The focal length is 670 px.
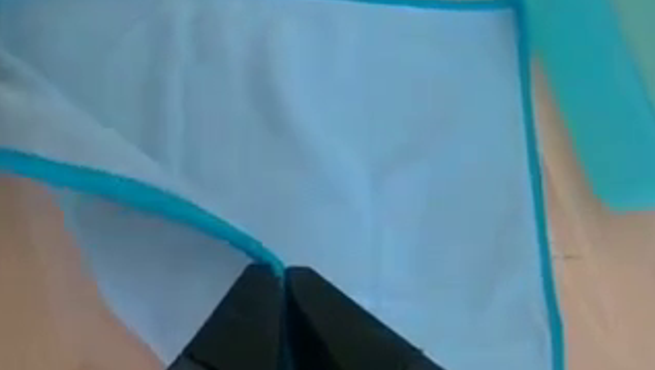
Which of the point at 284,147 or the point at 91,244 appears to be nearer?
the point at 91,244

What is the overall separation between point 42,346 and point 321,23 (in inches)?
8.92

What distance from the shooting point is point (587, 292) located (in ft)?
1.288

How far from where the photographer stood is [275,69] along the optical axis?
367 mm

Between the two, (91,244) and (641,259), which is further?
(641,259)

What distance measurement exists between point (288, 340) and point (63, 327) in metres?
0.246

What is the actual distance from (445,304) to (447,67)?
13.6 centimetres

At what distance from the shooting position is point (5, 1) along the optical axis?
32.9 cm

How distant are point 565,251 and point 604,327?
45 mm

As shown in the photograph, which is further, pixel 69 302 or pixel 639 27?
pixel 639 27

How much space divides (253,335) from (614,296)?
362 mm

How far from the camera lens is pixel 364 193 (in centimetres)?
36.6

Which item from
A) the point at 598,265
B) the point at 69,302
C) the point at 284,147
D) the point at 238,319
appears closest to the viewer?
the point at 238,319

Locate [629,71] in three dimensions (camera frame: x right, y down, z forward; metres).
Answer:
(0.148, -0.057, 0.360)

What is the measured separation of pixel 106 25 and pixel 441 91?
0.623ft

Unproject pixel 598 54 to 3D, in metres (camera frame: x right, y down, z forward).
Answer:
(0.139, -0.068, 0.375)

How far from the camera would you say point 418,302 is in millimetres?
360

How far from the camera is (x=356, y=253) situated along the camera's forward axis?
1.169 ft

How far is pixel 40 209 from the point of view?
310 mm

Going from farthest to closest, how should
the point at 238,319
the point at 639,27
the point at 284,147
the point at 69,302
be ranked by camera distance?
the point at 639,27 > the point at 284,147 > the point at 69,302 > the point at 238,319

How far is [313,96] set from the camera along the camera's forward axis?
370 millimetres

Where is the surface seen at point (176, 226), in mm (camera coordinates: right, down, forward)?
(-76, 21, 328)

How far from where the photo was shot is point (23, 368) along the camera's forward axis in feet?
0.956
